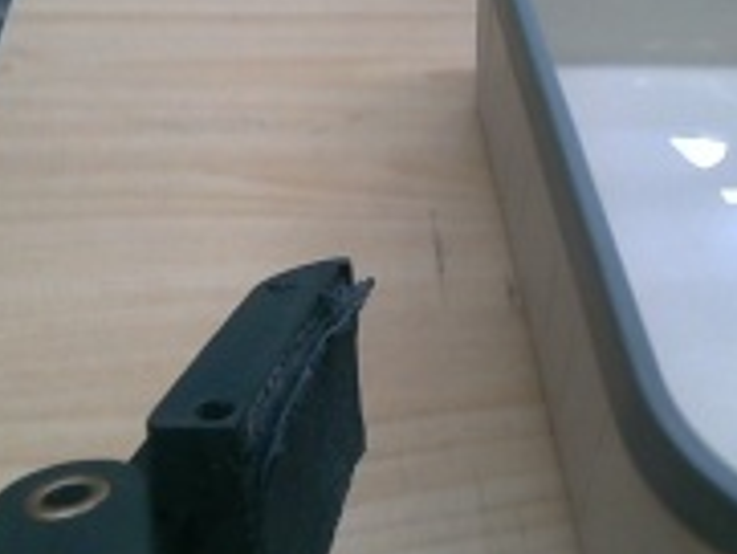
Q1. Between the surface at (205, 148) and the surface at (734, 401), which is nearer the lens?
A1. The surface at (734, 401)

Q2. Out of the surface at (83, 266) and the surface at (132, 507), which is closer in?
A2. The surface at (132, 507)

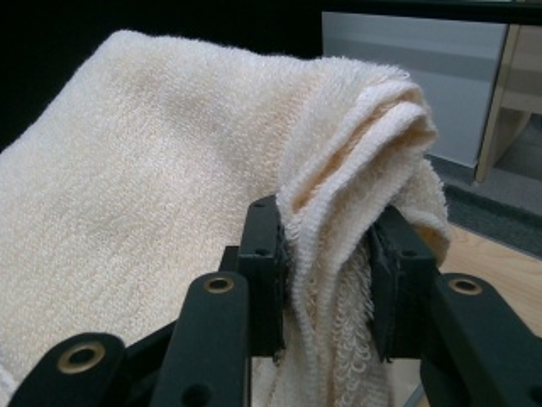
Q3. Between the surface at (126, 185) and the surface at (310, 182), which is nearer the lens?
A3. The surface at (310, 182)

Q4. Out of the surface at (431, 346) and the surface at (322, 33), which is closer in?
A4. The surface at (431, 346)

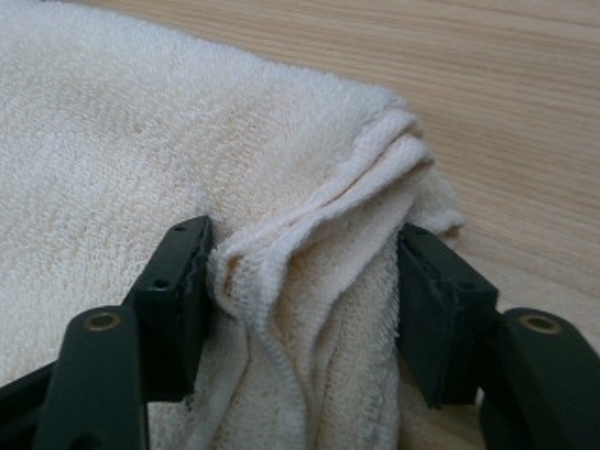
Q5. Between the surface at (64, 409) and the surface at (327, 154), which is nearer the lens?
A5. The surface at (64, 409)

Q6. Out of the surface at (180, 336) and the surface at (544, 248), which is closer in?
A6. The surface at (180, 336)

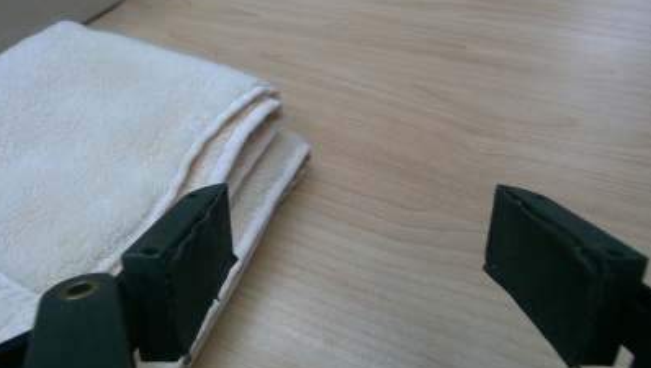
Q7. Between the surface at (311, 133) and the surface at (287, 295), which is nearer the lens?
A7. The surface at (287, 295)

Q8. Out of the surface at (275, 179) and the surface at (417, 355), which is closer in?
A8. The surface at (417, 355)

